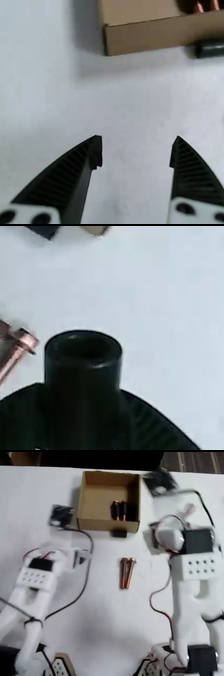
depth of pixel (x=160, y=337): 0.29 m.
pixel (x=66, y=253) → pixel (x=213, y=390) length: 0.12 m.
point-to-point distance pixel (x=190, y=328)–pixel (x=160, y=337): 0.02 m.
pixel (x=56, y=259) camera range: 0.28 m.
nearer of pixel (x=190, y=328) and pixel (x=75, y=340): Pixel (x=75, y=340).
